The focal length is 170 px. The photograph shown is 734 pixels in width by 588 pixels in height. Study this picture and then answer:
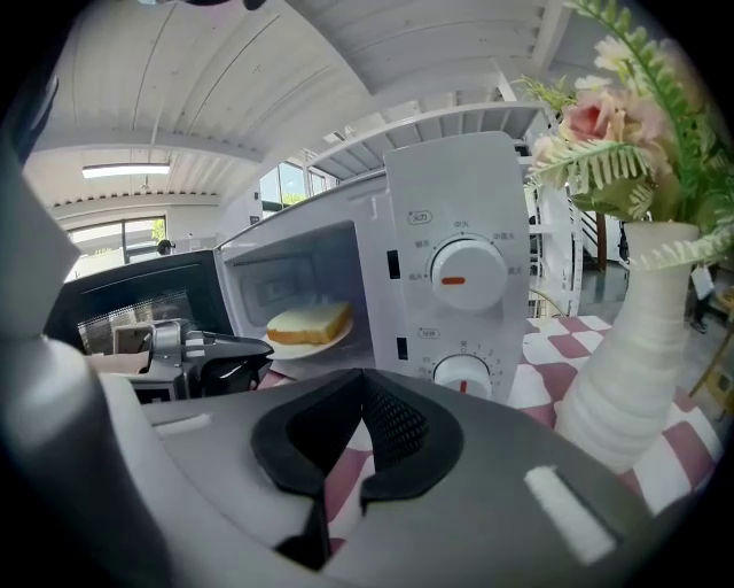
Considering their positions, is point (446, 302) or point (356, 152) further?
point (356, 152)

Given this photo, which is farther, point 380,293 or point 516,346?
point 380,293

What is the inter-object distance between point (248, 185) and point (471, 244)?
386.0cm

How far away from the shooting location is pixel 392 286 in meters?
0.142

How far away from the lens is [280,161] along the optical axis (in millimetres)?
2183

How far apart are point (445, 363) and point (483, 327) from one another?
1.36 inches

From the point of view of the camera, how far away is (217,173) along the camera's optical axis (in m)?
2.239

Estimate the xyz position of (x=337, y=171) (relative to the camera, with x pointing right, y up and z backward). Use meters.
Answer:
(-0.272, 1.180, -1.584)

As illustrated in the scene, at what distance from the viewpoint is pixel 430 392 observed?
7.4 centimetres

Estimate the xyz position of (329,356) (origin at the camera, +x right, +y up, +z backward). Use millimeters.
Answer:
(-51, -103, -244)

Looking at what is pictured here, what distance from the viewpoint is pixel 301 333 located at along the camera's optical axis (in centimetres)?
23.5

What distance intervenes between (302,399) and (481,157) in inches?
5.81

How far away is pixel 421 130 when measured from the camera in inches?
39.40

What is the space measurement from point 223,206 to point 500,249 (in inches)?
185.84

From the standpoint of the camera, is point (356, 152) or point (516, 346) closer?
point (516, 346)

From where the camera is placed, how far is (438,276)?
0.272 ft

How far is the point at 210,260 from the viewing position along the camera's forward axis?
0.831 feet

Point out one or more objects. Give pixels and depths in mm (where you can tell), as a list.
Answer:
- white plate (301,348)
- control panel (459,276): 78 mm
